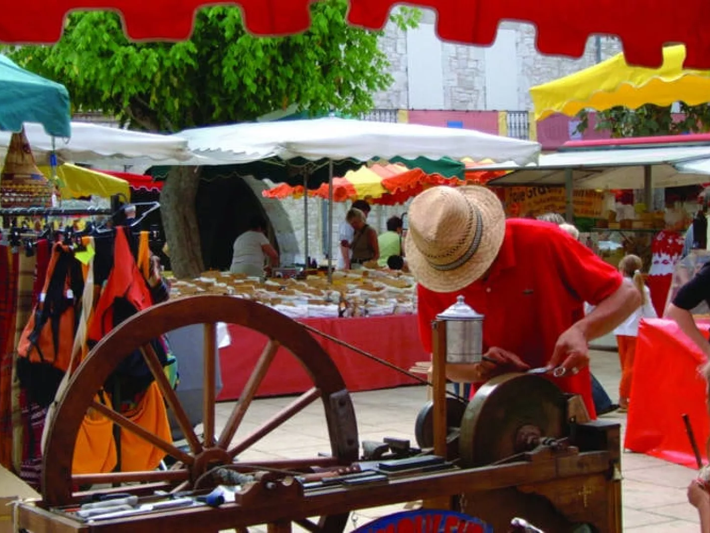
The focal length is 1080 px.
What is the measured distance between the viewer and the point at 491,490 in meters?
3.15

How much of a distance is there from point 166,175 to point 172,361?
413 inches

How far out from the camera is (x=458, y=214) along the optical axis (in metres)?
3.79

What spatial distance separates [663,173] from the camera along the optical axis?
14818mm

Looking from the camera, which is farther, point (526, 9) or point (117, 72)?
point (117, 72)

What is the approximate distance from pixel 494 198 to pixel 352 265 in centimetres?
1094

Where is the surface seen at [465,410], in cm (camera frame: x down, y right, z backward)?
(44, 34, -328)

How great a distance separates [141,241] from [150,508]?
9.05ft

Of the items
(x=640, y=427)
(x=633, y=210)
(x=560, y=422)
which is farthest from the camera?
(x=633, y=210)

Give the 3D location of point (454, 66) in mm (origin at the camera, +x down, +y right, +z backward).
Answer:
(-5463, 2725, -29566)

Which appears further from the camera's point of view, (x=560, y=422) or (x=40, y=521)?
(x=560, y=422)

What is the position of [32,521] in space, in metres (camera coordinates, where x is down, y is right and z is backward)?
(0.64, -0.81, -2.73)

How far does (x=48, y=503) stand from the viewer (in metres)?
2.79

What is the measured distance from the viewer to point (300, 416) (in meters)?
8.95

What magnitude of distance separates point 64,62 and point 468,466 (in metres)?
13.8

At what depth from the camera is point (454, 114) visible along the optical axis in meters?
29.6

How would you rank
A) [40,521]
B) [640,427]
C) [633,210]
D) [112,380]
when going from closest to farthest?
[40,521] → [112,380] → [640,427] → [633,210]

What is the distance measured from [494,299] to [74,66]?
1264cm

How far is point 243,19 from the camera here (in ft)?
11.4

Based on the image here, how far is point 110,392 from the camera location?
504 centimetres

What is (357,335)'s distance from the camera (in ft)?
33.4

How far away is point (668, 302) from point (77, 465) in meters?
4.18

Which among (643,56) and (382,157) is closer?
(643,56)
